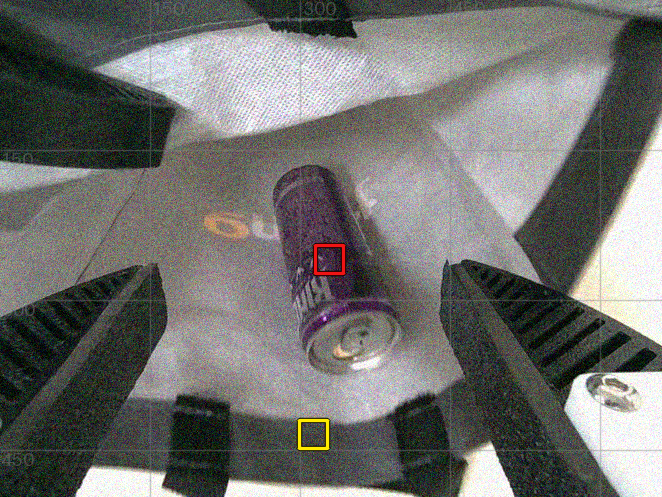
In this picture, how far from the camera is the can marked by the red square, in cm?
22.6 centimeters
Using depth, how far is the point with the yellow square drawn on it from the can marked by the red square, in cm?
9.1 centimeters
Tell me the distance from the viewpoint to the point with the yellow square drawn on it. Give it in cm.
20.5 centimeters
